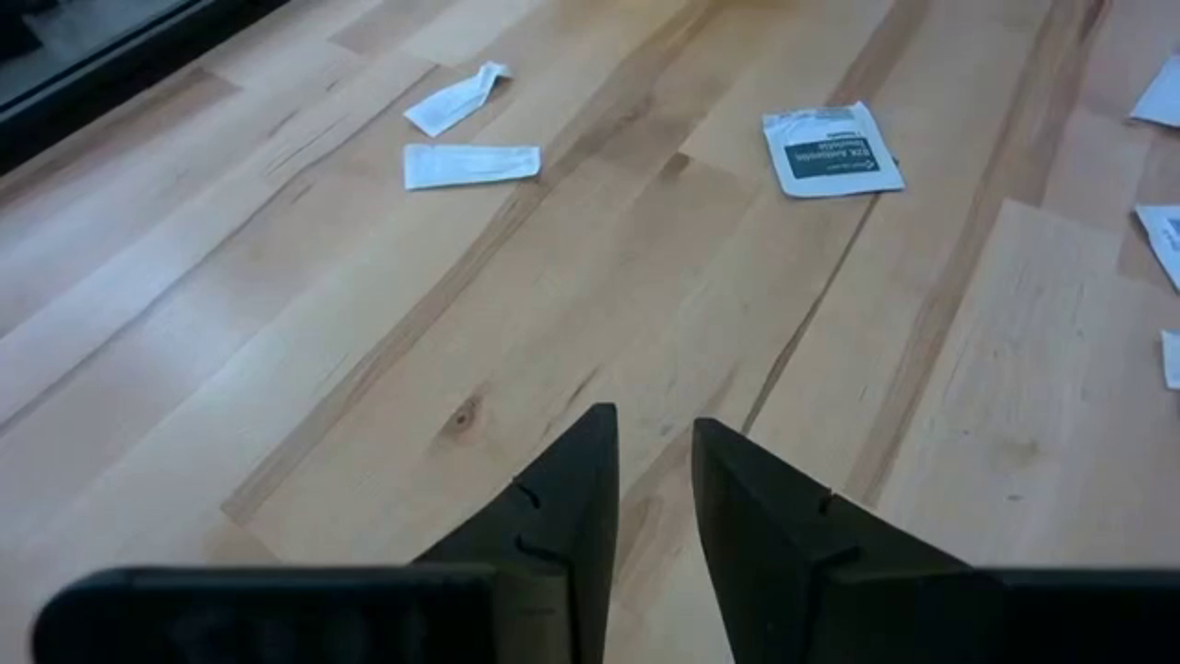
What's the camera depth reading for the white packet at (x=830, y=154)?
A: 10 in
B: 5 in
C: 21 in
A
How wide is the white packet at (x=830, y=154), so I know how far to open the claw? A rough figure will do.
2 in
